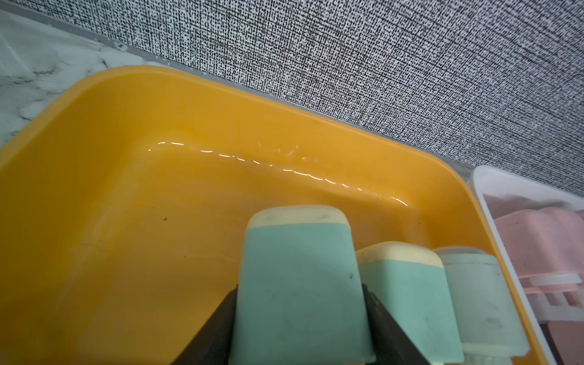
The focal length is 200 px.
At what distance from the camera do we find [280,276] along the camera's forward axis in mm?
73

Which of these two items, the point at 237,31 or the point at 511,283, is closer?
the point at 511,283

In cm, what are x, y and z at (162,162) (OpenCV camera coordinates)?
(-12.9, -2.0, 19.3)

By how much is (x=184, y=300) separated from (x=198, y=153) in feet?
0.413

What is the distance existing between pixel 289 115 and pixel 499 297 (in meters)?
0.200

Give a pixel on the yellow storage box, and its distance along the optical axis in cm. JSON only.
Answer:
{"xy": [126, 189], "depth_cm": 17.2}

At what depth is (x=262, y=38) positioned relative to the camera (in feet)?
0.907

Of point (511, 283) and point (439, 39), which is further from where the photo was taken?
point (439, 39)

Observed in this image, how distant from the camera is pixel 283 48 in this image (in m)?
0.284

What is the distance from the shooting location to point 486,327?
0.128 metres

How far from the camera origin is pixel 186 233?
0.173 m

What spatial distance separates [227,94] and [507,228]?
323 millimetres

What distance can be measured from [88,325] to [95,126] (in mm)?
124

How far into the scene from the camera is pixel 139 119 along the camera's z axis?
0.173m

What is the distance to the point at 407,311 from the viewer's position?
0.120m

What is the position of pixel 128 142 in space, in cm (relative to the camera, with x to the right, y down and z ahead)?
(-14.6, -3.5, 17.4)

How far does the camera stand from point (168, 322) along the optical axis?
0.470 feet
